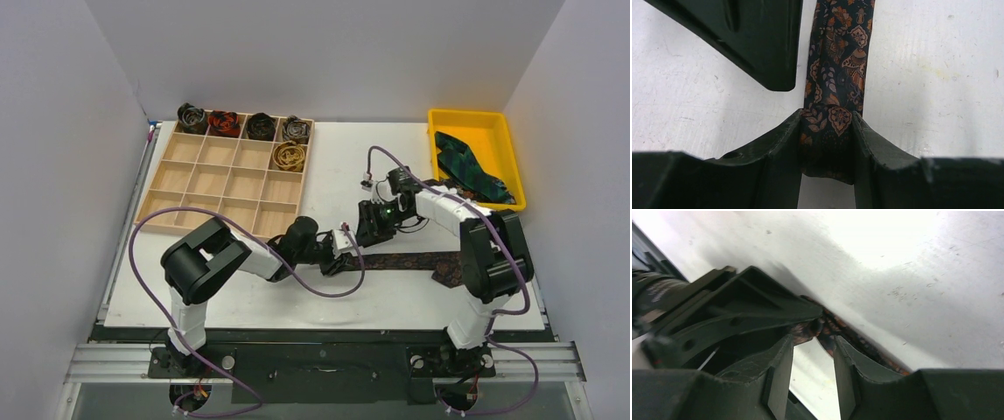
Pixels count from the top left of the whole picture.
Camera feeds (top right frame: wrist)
jaw tip to the fabric @ (837, 58) distance	4 centimeters.
